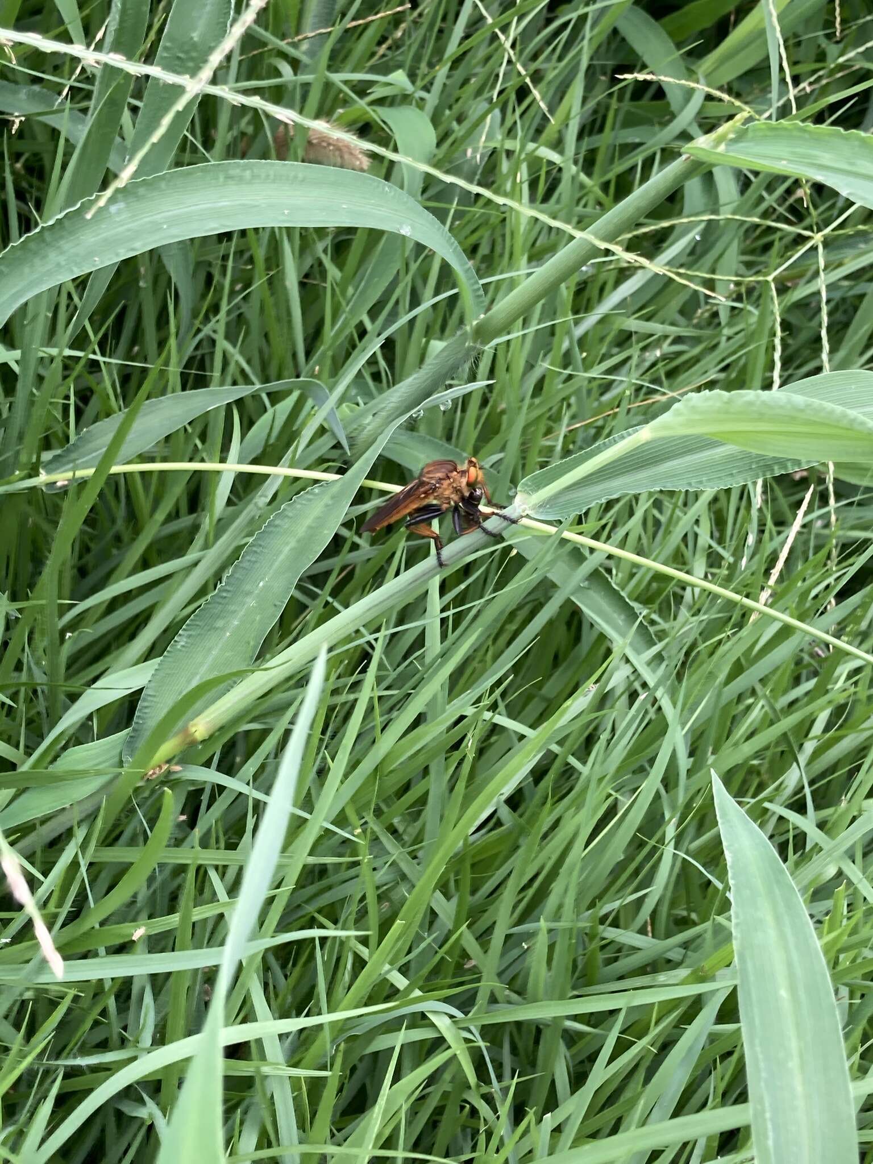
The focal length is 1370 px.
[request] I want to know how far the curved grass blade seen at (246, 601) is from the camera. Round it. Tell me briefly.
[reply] It's roughly 10 inches from the lens.
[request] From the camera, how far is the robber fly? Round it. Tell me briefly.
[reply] About 11 inches from the camera.
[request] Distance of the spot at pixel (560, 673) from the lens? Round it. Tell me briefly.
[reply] 13 inches from the camera.
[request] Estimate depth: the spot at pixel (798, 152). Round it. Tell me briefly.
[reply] Somewhere near 9 inches.
